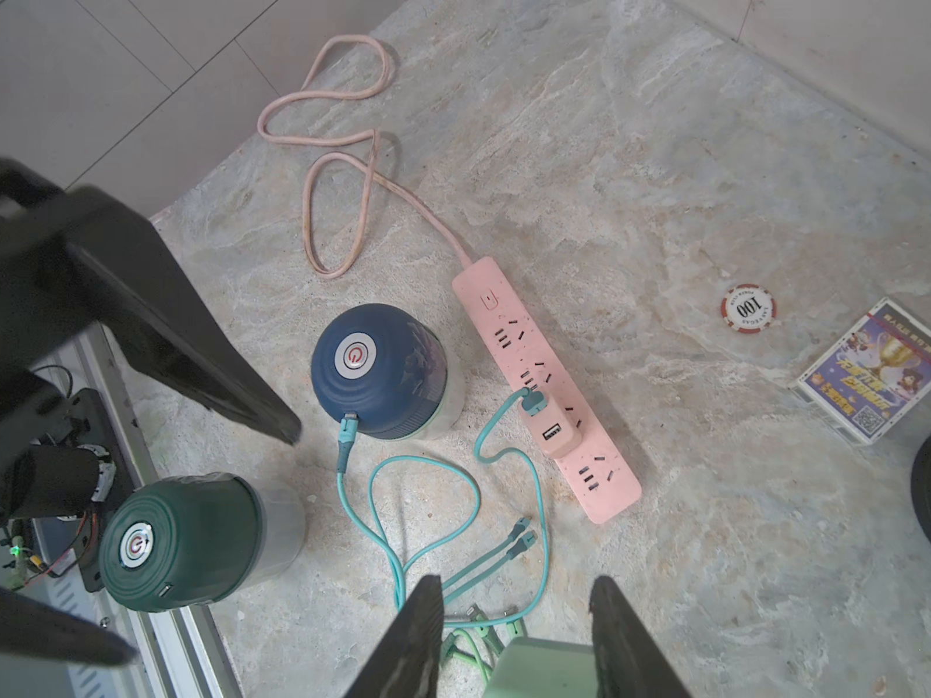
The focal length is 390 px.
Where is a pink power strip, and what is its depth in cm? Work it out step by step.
Position in the image: (599, 476)
Endpoints: (469, 267), (621, 511)
Size in the image = sqrt((621 - 469)^2 + (511 - 267)^2) = 287 px
True size: about 23.0 cm
Distance = focal length * true size / size in the image = 390 * 23.0 / 287 = 31.3 cm
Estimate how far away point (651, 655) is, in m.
0.068
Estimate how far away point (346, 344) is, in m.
0.263
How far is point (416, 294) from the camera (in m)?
0.398
